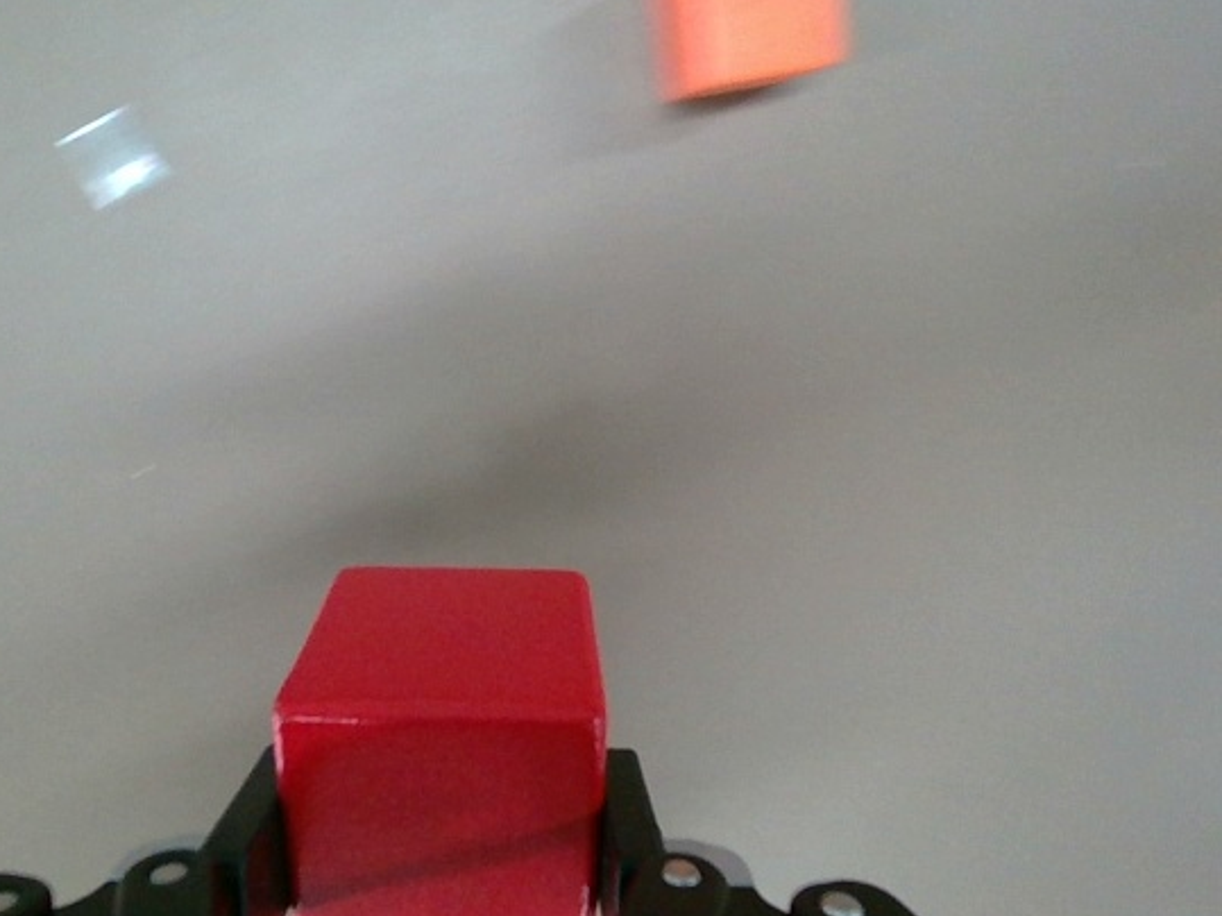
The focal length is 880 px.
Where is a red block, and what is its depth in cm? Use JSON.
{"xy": [438, 706], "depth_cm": 13.0}
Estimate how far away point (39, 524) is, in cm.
37.9
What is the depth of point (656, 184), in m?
0.364
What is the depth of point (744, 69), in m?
0.312
